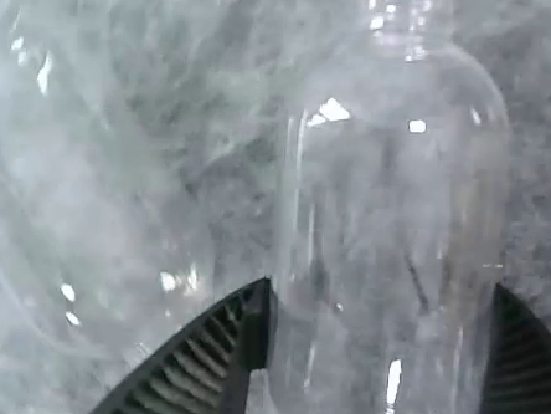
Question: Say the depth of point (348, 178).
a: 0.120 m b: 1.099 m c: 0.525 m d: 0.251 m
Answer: a

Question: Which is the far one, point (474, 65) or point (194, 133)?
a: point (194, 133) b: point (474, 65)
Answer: a

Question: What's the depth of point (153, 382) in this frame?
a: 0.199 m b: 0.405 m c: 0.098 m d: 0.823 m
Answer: c

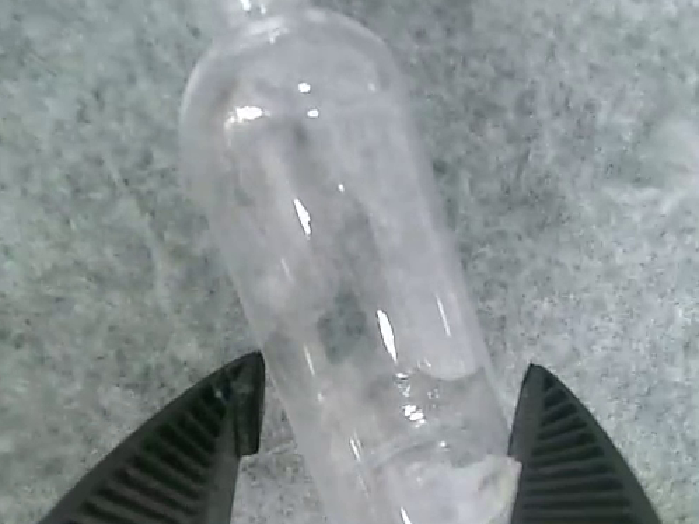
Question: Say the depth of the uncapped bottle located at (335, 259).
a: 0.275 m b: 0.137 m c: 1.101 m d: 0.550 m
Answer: b

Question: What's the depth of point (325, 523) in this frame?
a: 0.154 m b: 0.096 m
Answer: a

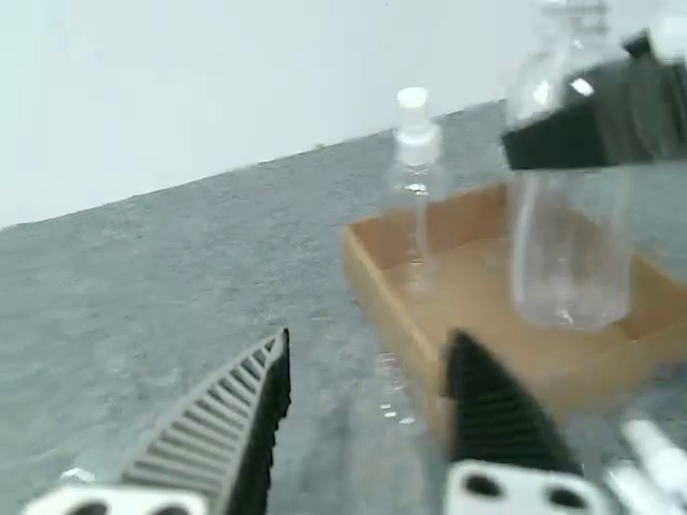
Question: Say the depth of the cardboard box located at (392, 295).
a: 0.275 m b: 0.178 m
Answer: a

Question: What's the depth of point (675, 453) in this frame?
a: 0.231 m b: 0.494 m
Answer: a

